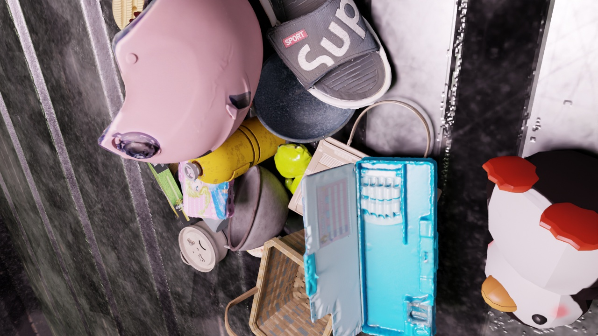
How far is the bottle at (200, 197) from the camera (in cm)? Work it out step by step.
Opposite edges: (170, 165), (224, 228)
Real span: about 16.6 cm
Span in pixels = sqrt((224 - 170)^2 + (228 - 165)^2) = 83 px
Focal length: about 430 px
Distance = focal length * real span / span in pixels = 430 * 16.6 / 83 = 86.0 cm
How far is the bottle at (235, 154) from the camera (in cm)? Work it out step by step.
Opposite edges: (189, 178), (263, 125)
Real span: about 13.4 cm
Span in pixels = sqrt((263 - 189)^2 + (178 - 125)^2) = 91 px
Distance = focal length * real span / span in pixels = 430 * 13.4 / 91 = 63.3 cm
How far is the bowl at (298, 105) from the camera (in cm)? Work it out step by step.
Opposite edges: (262, 67), (344, 126)
Real span: about 13.3 cm
Span in pixels = sqrt((344 - 262)^2 + (126 - 67)^2) = 101 px
Distance = focal length * real span / span in pixels = 430 * 13.3 / 101 = 56.6 cm
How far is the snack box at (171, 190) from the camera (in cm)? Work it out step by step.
Opposite edges: (157, 163), (190, 225)
Real span: about 14.3 cm
Span in pixels = sqrt((190 - 157)^2 + (225 - 163)^2) = 70 px
Distance = focal length * real span / span in pixels = 430 * 14.3 / 70 = 87.8 cm
